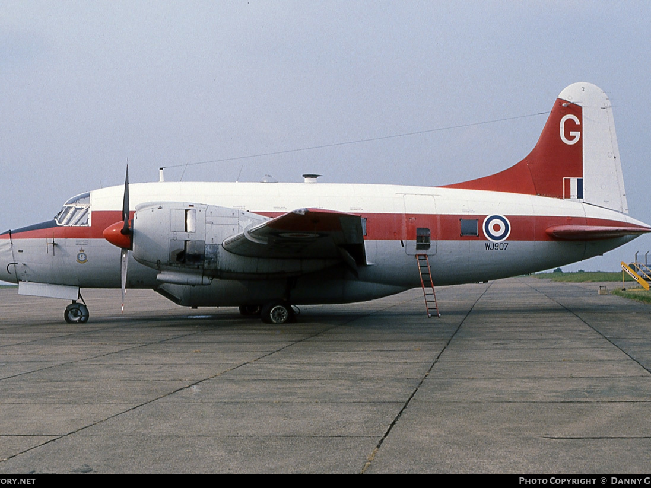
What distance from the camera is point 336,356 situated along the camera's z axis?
1076 centimetres

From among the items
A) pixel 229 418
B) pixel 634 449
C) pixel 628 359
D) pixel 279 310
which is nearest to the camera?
pixel 634 449

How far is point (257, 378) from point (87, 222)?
35.2 ft

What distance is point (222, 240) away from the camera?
15.4 m

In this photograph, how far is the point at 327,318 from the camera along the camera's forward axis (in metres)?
18.5

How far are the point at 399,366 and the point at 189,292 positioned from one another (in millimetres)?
8553

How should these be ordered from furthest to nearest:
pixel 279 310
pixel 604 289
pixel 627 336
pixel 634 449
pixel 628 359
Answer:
1. pixel 604 289
2. pixel 279 310
3. pixel 627 336
4. pixel 628 359
5. pixel 634 449

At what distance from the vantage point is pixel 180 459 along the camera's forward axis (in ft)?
15.9

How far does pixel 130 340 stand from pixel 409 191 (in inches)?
365

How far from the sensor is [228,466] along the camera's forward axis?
4.67 m

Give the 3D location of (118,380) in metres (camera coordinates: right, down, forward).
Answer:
(-2.88, 1.90, 8.57)

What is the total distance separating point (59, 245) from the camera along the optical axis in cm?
1727

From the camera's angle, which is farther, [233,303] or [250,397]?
[233,303]

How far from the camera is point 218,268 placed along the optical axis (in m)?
15.5

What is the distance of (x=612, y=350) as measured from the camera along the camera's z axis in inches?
432

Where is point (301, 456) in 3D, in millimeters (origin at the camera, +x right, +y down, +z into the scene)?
(-191, 1702, 4939)

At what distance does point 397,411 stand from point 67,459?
329 centimetres

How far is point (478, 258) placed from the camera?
1838cm

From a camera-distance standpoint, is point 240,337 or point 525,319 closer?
point 240,337

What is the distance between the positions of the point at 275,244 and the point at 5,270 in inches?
325

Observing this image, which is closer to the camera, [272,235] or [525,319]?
[272,235]

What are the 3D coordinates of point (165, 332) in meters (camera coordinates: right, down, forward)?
(-3.95, 2.19, 15.21)

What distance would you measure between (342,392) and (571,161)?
15307 mm
